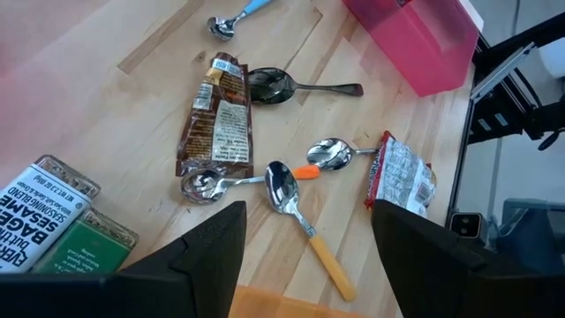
Input: Which is the closer of the two, the brown packet located at (x=216, y=115) or the bagel-seasoning jar located at (x=40, y=208)?
Output: the bagel-seasoning jar
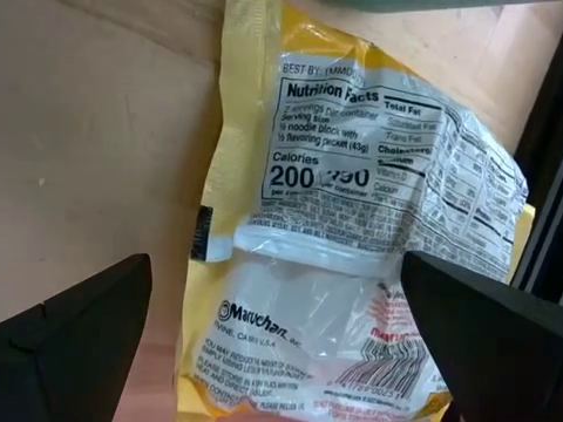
Input: Which is the closer of the two, the yellow noodle packet located at (x=347, y=223) or point (x=117, y=356)?
Output: point (x=117, y=356)
